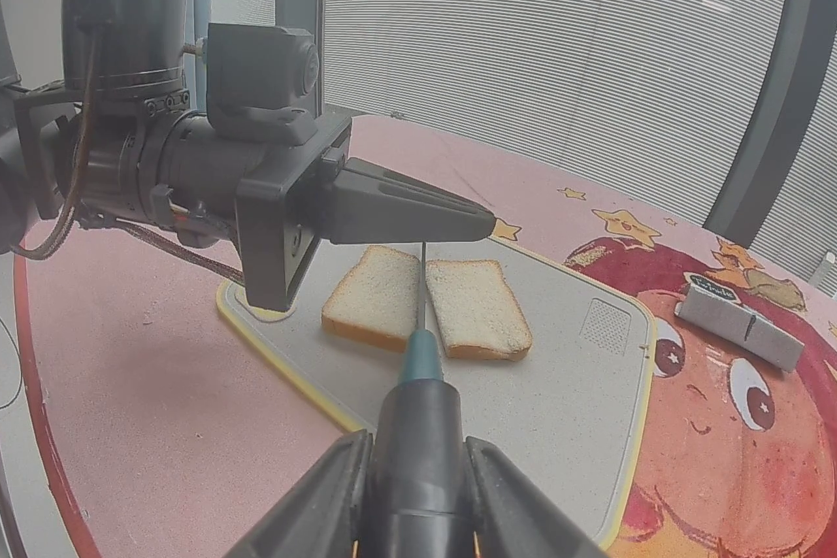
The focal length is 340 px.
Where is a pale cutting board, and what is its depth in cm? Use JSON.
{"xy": [578, 376], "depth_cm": 17.8}
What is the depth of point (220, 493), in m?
0.11
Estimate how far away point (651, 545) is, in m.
0.10
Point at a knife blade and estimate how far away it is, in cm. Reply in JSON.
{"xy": [422, 283], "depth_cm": 20.8}
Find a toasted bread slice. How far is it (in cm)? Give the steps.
Position in the image: (373, 297)
Endpoints: (337, 285), (418, 306)
Apparent size = √((418 - 337)² + (306 - 285)²) = 84 px
Physical size ≈ 5.0 cm
Depth = focal length × physical size / apparent size = 340 × 5.0 / 84 = 20.2 cm
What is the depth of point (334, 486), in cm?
6.4
